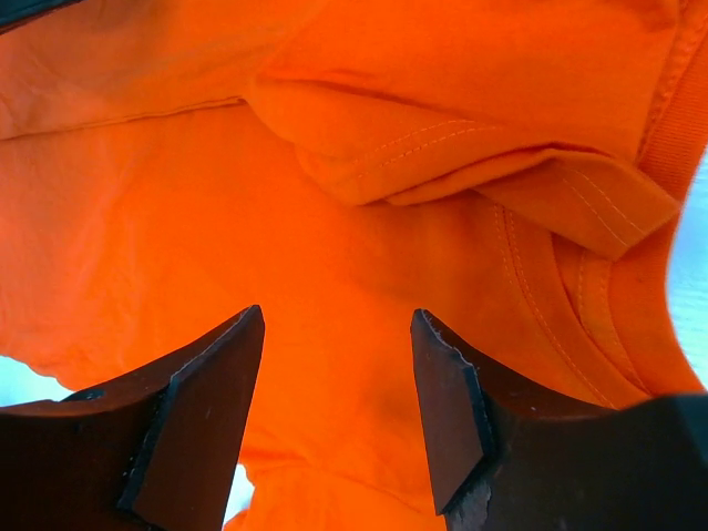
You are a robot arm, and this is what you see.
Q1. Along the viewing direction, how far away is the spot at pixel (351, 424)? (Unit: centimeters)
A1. 23.4 cm.

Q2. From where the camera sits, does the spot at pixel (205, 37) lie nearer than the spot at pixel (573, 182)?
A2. Nope.

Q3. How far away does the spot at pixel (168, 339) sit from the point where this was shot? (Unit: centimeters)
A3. 30.5 cm.

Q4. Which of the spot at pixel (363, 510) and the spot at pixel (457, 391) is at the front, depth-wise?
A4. The spot at pixel (457, 391).

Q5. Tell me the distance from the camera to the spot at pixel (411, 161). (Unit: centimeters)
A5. 16.6 cm.

